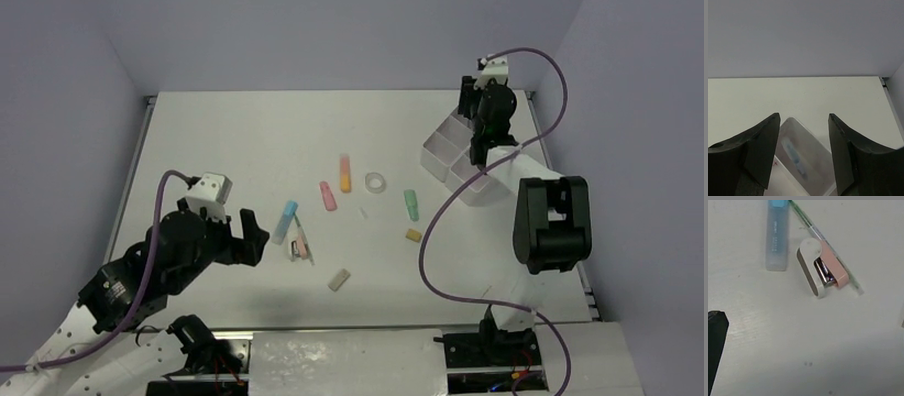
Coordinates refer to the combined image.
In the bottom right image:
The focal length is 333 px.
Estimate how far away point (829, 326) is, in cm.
38.5
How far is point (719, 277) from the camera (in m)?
0.37
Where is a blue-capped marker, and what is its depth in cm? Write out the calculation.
Location: (776, 225)
Edge pixels: (767, 222), (788, 223)
Size in pixels = √((788 − 767)² + (223 − 222)²) = 21 px
Real size ≈ 2.5 cm
Distance from the camera = focal length × real size ÷ size in pixels = 333 × 2.5 ÷ 21 = 39.6 cm
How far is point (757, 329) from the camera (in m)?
0.37
